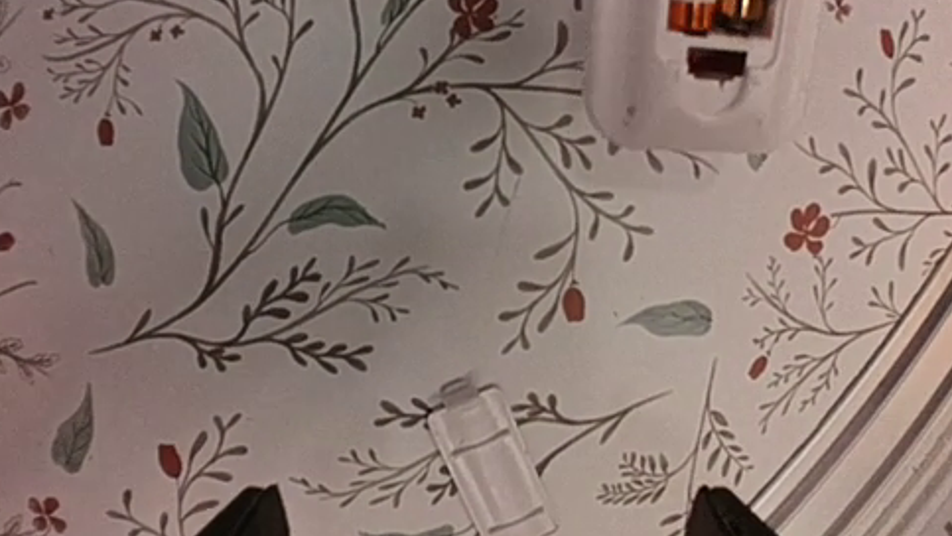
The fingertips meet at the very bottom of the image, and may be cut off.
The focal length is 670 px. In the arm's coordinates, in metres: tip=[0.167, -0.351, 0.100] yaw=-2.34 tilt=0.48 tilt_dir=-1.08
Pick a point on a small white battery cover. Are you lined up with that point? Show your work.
Small white battery cover: at (476, 434)
Where the gripper would land: (433, 371)
Error right in the picture ≈ 0.012 m
Error up in the picture ≈ -0.019 m
Picture right, in the arm's axes = (cos(yaw), sin(yaw)) = (cos(-2.34), sin(-2.34)) = (-0.696, -0.718)
Picture up, in the arm's axes = (-sin(yaw), cos(yaw)) = (0.718, -0.696)
Move = error right * picture right + error up * picture up = 0.012 * (-0.696, -0.718) + (-0.019) * (0.718, -0.696) = (-0.022, 0.005) m
Target = tip + move = (0.167, -0.351) + (-0.022, 0.005) = (0.145, -0.346) m
Distance to move = sqrt((-0.022)^2 + 0.005^2) = 0.023 m
Lined up (within 0.02 m)? 0.023 >= 0.02, so no
